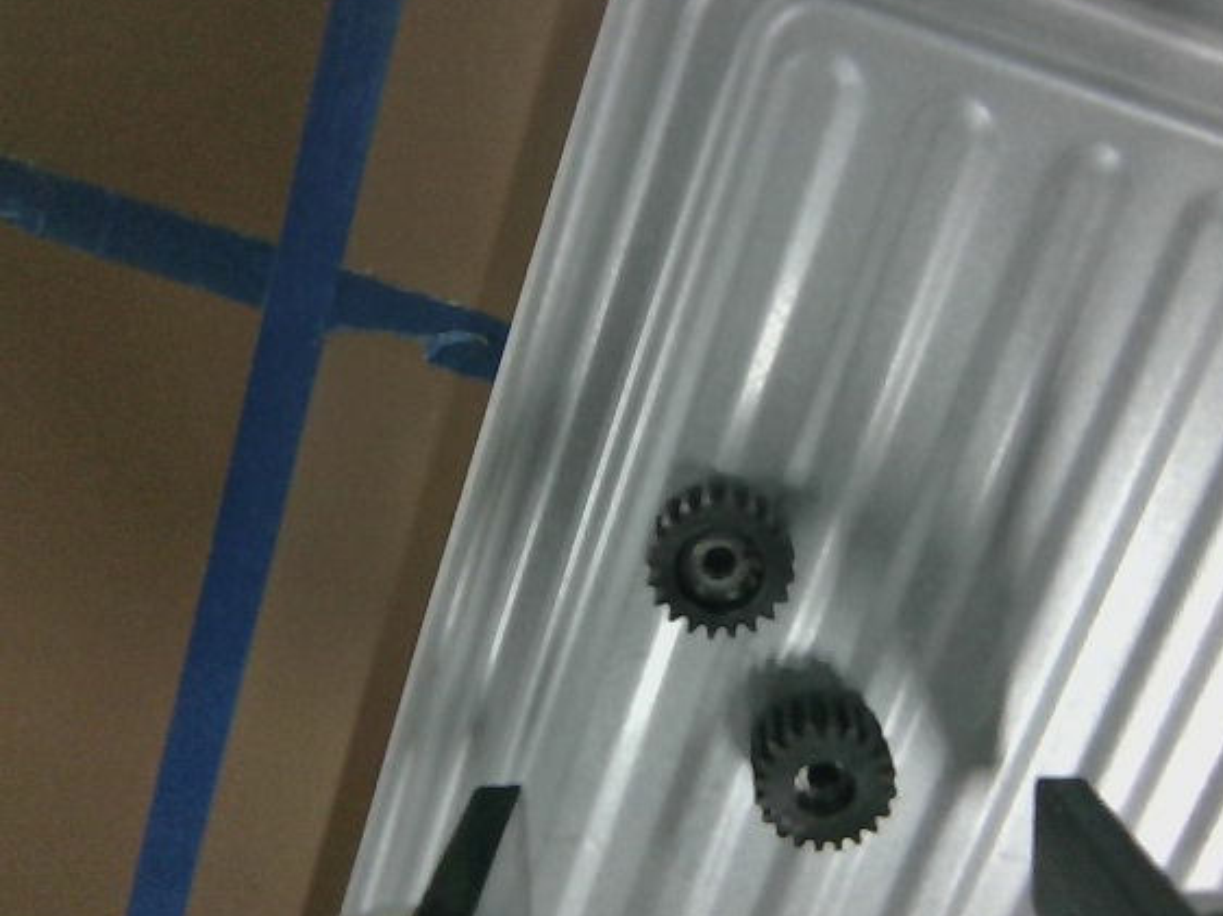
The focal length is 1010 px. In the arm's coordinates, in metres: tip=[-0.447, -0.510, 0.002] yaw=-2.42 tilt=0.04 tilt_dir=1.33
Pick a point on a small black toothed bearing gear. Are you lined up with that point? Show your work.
Small black toothed bearing gear: at (723, 551)
Spot straight below the gripper: (775, 819)
Error right in the image ≈ -0.007 m
Error up in the image ≈ 0.046 m
Image right, in the arm's axes = (cos(yaw), sin(yaw)) = (cos(-2.42), sin(-2.42)) = (-0.751, -0.661)
Image up, in the arm's axes = (-sin(yaw), cos(yaw)) = (0.661, -0.751)
Move = error right × image right + error up × image up = -0.007 × (-0.751, -0.661) + 0.046 × (0.661, -0.751) = (0.036, -0.030) m
New position = tip + move = (-0.447, -0.510) + (0.036, -0.030) = (-0.411, -0.540) m
Distance to move = √(0.036² + (-0.030)²) = 0.047 m
Lined up (within 0.02 m)? 0.047 ≥ 0.02, so no
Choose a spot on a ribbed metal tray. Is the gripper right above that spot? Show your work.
Ribbed metal tray: at (973, 242)
Spot straight below the gripper: (775, 819)
Error right in the image ≈ 0.028 m
Error up in the image ≈ 0.088 m
Image right, in the arm's axes = (cos(yaw), sin(yaw)) = (cos(-2.42), sin(-2.42)) = (-0.751, -0.661)
Image up, in the arm's axes = (-sin(yaw), cos(yaw)) = (0.661, -0.751)
Move = error right × image right + error up × image up = 0.028 × (-0.751, -0.661) + 0.088 × (0.661, -0.751) = (0.037, -0.085) m
New position = tip + move = (-0.447, -0.510) + (0.037, -0.085) = (-0.410, -0.595) m
Distance to move = √(0.037² + (-0.085)²) = 0.093 m
Lined up (within 0.02 m)? 0.093 ≥ 0.02, so no
